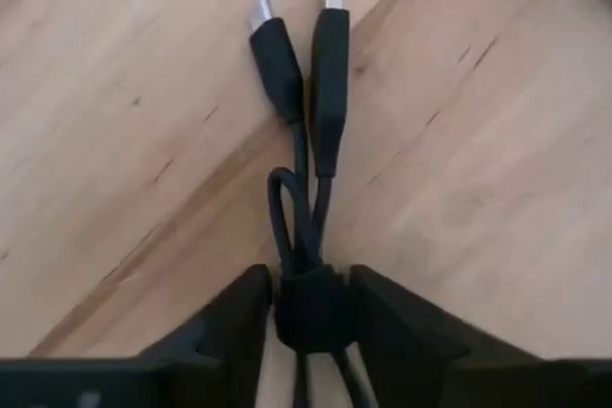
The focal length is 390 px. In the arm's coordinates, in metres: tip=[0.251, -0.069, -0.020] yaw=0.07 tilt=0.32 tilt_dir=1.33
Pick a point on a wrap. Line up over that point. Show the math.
Wrap: at (310, 312)
Where the gripper would land: (310, 284)
Offset right in the image ~ -0.003 m
Offset up in the image ~ -0.002 m
Image right, in the arm's axes = (cos(yaw), sin(yaw)) = (cos(0.07), sin(0.07)) = (0.998, 0.070)
Image up, in the arm's axes = (-sin(yaw), cos(yaw)) = (-0.070, 0.998)
Move = offset right * image right + offset up * image up = -0.003 * (0.998, 0.070) + (-0.002) * (-0.070, 0.998) = (-0.003, -0.002) m
Target = tip + move = (0.251, -0.069) + (-0.003, -0.002) = (0.248, -0.071) m
Length of the move = sqrt((-0.003)**2 + (-0.002)**2) = 0.004 m
Lined up already (within 0.02 m)? 0.004 < 0.02, so yes
